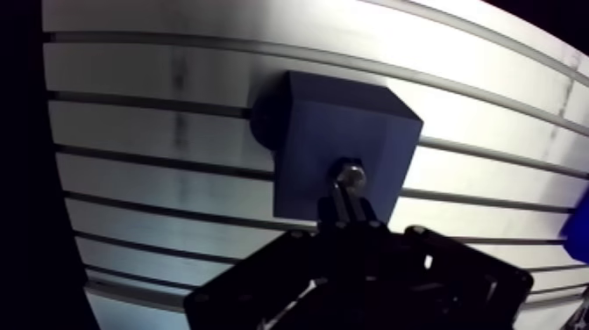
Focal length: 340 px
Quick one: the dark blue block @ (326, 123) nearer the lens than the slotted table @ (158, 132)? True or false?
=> True
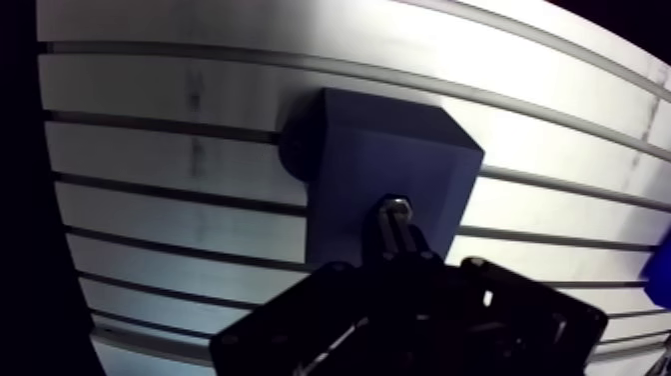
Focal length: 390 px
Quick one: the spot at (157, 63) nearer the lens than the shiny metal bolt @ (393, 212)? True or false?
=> False
